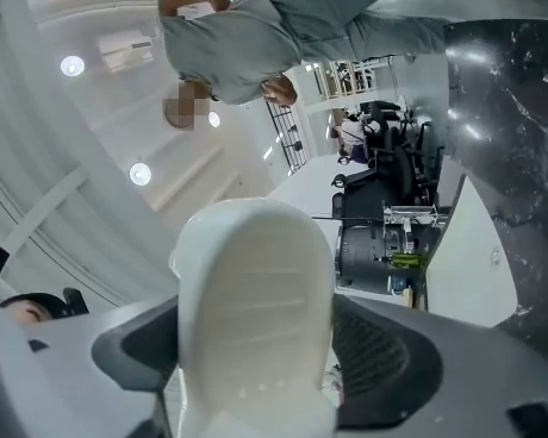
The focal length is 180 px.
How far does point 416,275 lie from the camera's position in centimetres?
67.3

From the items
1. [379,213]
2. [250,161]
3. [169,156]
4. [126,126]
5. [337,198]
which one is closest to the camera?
[379,213]

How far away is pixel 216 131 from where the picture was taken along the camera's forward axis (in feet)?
20.322

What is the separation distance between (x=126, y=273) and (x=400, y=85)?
4396 millimetres

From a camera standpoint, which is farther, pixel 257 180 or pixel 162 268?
pixel 257 180

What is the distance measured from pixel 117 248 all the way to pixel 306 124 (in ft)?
20.087

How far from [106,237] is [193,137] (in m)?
5.202

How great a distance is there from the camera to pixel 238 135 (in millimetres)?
6876

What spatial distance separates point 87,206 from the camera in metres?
1.039

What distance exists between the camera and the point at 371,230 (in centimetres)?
166.6

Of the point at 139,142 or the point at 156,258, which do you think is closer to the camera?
the point at 156,258

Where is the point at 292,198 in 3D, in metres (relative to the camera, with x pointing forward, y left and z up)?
(3.556, -0.370, 0.412)

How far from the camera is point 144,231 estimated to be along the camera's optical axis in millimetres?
1421

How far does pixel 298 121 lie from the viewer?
224.71 inches

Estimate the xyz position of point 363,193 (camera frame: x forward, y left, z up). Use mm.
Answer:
(1884, -992, 273)

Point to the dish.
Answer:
[251,268]

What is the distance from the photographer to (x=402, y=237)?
4.863 feet

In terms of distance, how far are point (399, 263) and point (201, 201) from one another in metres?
6.215
